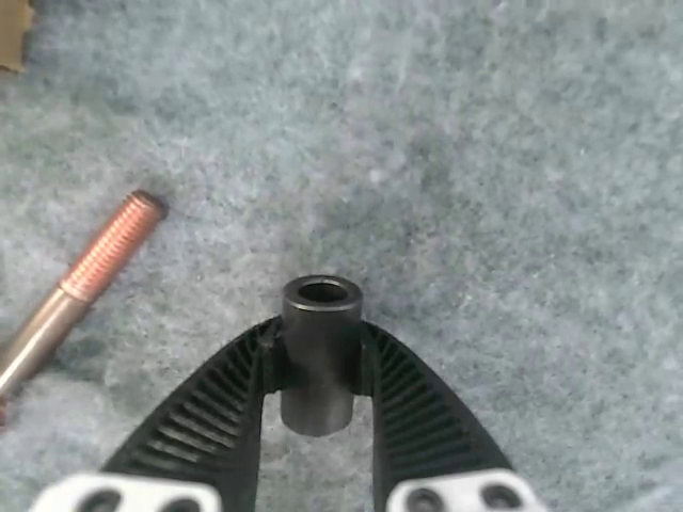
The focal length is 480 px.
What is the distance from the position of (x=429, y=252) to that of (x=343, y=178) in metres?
0.03

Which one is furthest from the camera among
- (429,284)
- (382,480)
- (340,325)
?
(429,284)

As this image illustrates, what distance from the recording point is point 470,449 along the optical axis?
0.09 metres

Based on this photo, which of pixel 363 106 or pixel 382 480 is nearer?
pixel 382 480

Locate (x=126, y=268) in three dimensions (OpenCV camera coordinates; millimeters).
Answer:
(-59, 3, 126)

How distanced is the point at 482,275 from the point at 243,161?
0.07 m

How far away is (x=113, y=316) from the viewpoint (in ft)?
0.42

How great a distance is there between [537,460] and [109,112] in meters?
0.15

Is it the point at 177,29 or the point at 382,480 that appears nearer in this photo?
the point at 382,480

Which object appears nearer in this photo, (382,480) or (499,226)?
(382,480)

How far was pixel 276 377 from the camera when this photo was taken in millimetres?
112

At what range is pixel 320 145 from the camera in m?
0.12

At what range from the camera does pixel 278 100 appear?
0.12 metres

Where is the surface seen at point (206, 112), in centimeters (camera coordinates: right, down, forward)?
(-3.6, -3.5, 11.8)

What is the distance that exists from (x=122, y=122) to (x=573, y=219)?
0.12 metres

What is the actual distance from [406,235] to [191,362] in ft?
0.22

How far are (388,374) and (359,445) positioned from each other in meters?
0.04

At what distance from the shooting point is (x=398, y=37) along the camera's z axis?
116 millimetres

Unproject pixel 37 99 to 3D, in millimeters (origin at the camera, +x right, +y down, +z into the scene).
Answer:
(-76, -38, 117)

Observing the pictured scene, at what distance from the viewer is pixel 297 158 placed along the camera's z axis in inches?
4.75

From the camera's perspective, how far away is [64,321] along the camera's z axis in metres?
0.12

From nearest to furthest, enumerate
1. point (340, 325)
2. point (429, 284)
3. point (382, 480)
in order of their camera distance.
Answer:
point (382, 480) → point (340, 325) → point (429, 284)

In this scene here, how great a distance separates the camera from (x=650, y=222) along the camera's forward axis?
0.13 metres
